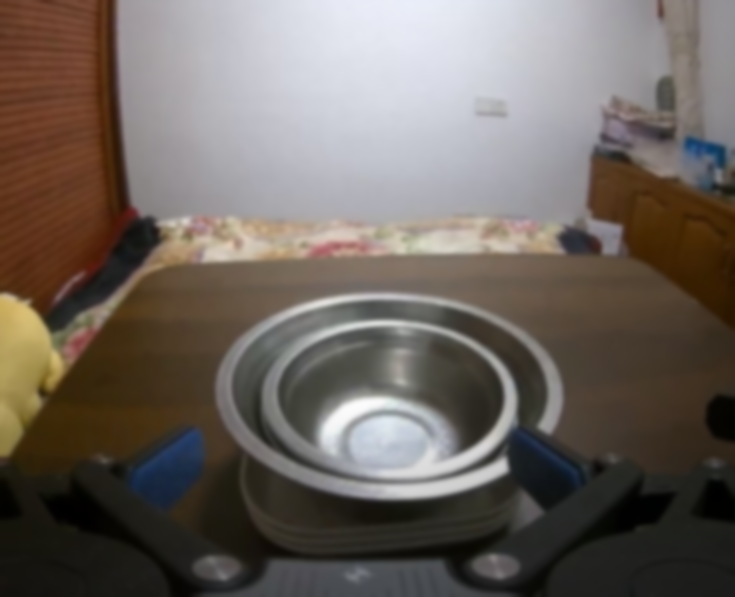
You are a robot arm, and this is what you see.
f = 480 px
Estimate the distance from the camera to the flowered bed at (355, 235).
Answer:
1541 millimeters.
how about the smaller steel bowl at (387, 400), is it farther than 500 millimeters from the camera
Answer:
No.
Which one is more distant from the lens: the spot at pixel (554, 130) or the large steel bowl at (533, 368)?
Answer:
The spot at pixel (554, 130).
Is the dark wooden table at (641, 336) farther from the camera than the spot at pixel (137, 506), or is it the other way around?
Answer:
The dark wooden table at (641, 336).
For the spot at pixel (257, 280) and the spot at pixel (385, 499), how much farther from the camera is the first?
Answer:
356 millimeters.
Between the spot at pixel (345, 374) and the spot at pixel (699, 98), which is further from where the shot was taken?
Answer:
The spot at pixel (699, 98).
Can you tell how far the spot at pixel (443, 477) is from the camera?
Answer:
187 millimeters.
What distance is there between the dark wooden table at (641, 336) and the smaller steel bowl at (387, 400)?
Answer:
289 millimeters.
